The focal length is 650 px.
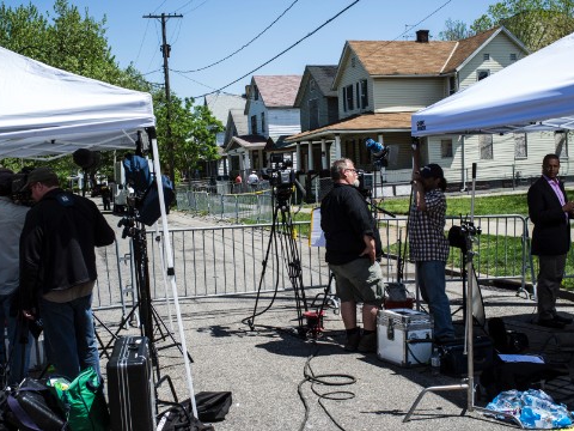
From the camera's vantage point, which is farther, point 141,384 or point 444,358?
point 444,358

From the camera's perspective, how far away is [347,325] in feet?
22.6

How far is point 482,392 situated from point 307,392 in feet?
4.72

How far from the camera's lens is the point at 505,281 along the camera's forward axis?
401 inches

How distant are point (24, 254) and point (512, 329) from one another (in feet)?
17.5

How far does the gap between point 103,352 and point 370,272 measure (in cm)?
288

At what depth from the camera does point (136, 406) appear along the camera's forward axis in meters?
4.19

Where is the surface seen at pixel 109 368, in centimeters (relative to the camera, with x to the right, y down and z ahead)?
(-113, 97, 416)

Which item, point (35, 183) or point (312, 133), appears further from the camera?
point (312, 133)

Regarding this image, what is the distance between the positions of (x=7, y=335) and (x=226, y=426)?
2.31 metres

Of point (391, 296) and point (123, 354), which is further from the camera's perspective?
point (391, 296)

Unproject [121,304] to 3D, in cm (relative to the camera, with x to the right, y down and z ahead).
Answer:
(-225, 121, 886)

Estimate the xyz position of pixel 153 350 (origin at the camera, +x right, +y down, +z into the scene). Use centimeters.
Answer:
(-111, 112, 543)

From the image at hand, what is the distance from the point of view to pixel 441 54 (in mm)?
37359

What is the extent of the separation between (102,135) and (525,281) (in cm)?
671

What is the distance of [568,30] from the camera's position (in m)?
26.7

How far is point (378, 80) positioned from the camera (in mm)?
35743

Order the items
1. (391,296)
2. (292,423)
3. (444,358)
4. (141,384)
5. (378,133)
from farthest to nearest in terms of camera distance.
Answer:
1. (378,133)
2. (391,296)
3. (444,358)
4. (292,423)
5. (141,384)

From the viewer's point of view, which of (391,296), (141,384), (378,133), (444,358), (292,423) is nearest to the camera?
(141,384)

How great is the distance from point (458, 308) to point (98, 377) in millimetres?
5461

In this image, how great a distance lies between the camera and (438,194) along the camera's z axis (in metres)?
6.52

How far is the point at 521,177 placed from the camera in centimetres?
3437

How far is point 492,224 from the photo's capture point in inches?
706
